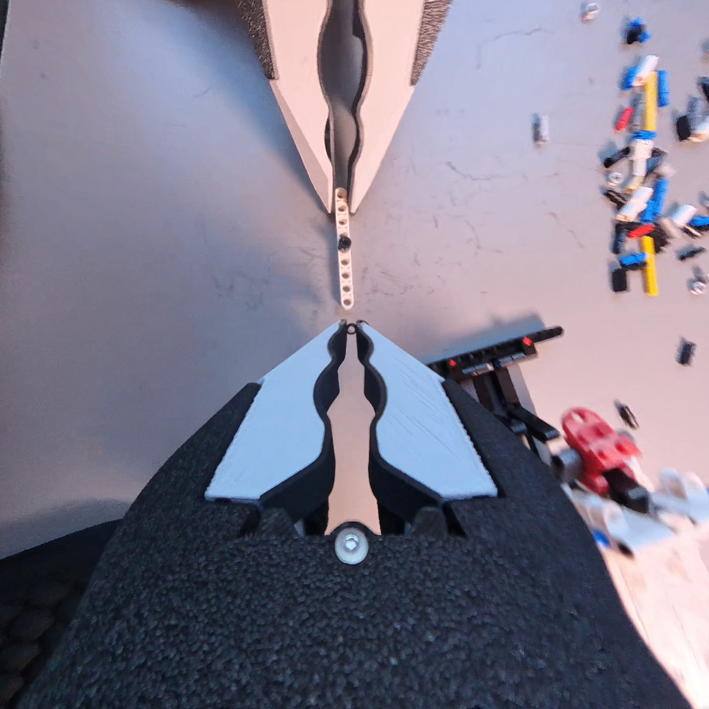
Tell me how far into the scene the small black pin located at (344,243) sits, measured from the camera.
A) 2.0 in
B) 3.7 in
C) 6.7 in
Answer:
C
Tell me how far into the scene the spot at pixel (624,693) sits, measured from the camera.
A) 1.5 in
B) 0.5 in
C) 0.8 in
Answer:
A
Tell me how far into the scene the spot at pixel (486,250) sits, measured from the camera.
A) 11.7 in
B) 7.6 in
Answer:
B
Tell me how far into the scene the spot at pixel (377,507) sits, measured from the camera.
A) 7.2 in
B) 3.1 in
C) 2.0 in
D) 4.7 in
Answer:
A
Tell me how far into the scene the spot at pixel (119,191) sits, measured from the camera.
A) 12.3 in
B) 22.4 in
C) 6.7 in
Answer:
C
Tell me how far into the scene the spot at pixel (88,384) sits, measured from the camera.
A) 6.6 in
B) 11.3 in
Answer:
A
